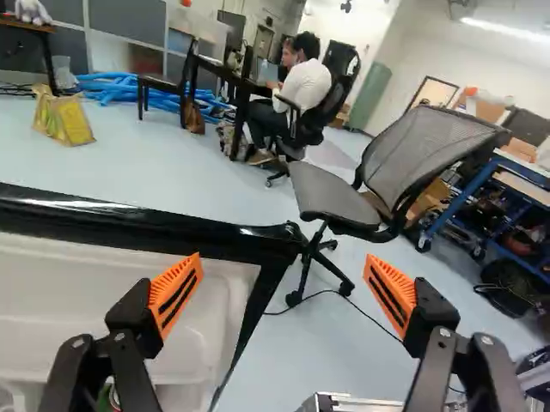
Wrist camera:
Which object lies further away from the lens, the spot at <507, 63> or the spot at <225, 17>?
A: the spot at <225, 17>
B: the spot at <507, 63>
A: the spot at <225, 17>
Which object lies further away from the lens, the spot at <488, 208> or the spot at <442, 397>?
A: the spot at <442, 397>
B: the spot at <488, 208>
B: the spot at <488, 208>
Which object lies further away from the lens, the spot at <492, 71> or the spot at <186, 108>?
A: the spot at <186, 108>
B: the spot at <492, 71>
B: the spot at <492, 71>
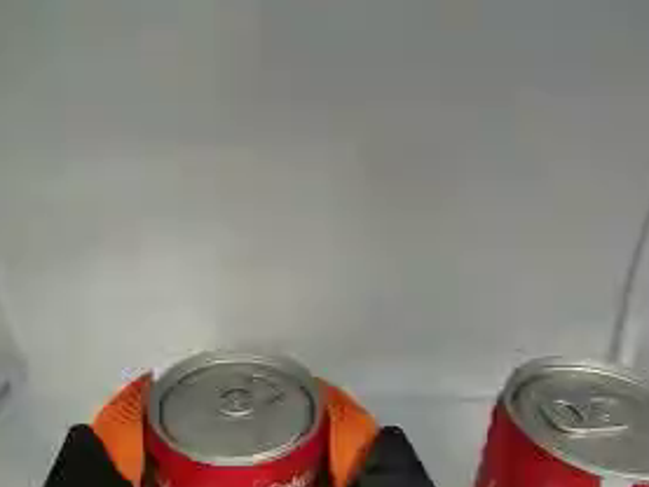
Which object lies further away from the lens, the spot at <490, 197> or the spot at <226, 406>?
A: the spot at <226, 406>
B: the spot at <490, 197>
B: the spot at <490, 197>
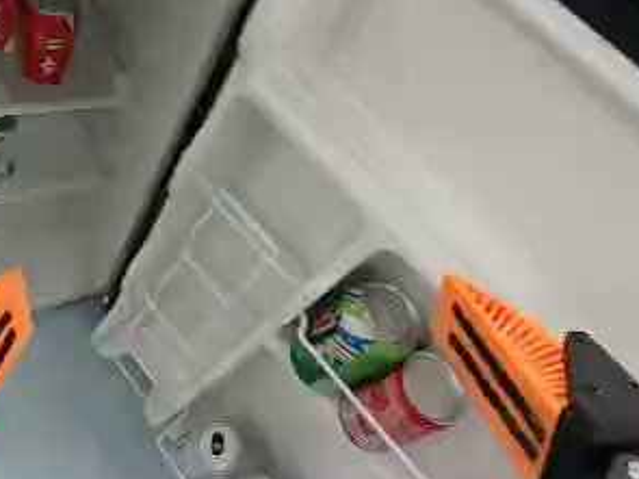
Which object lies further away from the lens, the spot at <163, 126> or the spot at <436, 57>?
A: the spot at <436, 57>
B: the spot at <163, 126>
B: the spot at <163, 126>
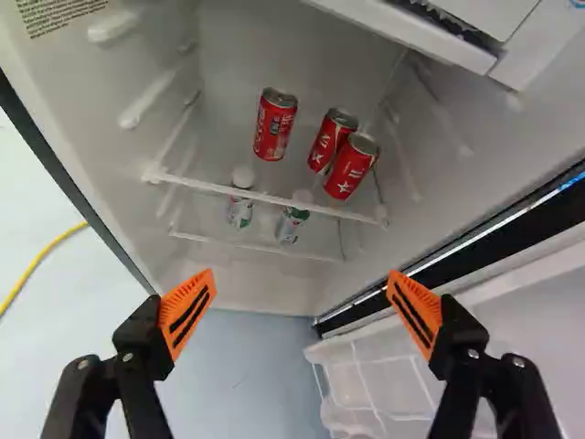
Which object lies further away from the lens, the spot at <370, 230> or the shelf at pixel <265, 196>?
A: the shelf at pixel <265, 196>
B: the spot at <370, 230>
B: the spot at <370, 230>
